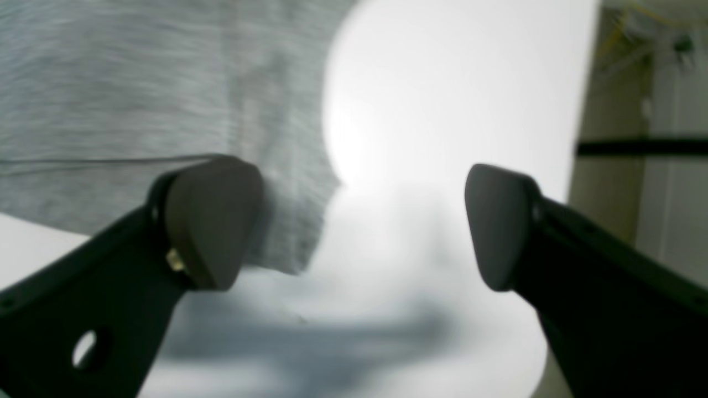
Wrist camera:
depth of the T-shirt @ [138, 110]
Give it in cm.
Answer:
14.9 cm
State how much farther from the camera pixel [619, 66] is than pixel [523, 58]. Give it in cm.
Answer:
92.9 cm
Do you think pixel [239, 43] or pixel [374, 270] is closer to the camera?
Answer:
Pixel [239, 43]
Which object lies further away from the lens, pixel [234, 247] or pixel [444, 40]?
Answer:
Pixel [444, 40]
Give me the depth of pixel [223, 146]. Give it in cm.
Answer:
15.9 cm
Length of the straight line joining the T-shirt @ [138, 110] and pixel [223, 146]? Give it in cm.
Answer:
4.3 cm
how far is it pixel [444, 40] to pixel [239, 43]
Give it in cm.
Answer:
11.8 cm
